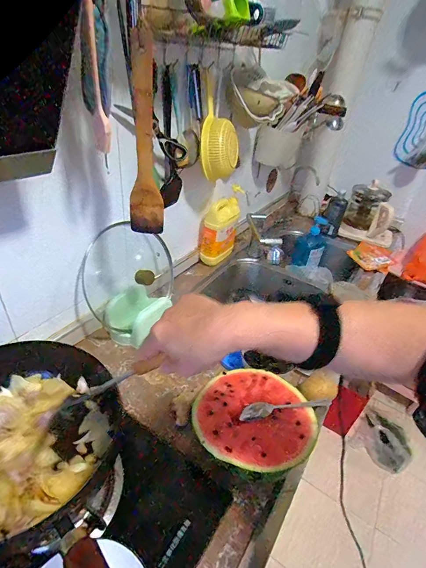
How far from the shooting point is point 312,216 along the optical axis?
1.548 metres

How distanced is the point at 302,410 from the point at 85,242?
0.553 meters

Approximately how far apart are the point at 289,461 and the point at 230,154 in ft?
2.303

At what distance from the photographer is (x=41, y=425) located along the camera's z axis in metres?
0.474

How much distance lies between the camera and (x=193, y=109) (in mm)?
746

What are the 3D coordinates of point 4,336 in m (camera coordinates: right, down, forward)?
(-0.395, 0.099, 0.595)

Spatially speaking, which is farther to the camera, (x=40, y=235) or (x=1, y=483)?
(x=40, y=235)

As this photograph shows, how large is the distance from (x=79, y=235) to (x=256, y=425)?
1.670ft

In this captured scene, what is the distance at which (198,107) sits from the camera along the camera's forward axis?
2.458ft

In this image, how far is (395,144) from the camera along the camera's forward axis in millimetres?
1405

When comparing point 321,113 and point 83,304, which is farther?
point 321,113

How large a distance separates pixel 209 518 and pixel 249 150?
109.6 cm

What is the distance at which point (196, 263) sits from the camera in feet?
3.563

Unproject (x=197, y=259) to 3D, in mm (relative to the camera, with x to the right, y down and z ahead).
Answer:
(-52, -86, 1082)

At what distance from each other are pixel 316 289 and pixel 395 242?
57.7 centimetres

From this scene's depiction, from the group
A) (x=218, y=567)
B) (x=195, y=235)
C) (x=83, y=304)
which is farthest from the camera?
(x=195, y=235)

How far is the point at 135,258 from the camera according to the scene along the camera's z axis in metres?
0.852

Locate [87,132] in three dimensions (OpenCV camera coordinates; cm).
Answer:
(-23.2, -28.1, 58.1)

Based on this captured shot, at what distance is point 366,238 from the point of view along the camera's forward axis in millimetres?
1337

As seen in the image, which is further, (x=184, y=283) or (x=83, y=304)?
(x=184, y=283)

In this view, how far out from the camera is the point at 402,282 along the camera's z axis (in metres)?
1.275

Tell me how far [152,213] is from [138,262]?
32.4 centimetres

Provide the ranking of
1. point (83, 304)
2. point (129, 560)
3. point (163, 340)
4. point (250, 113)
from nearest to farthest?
point (163, 340), point (129, 560), point (83, 304), point (250, 113)
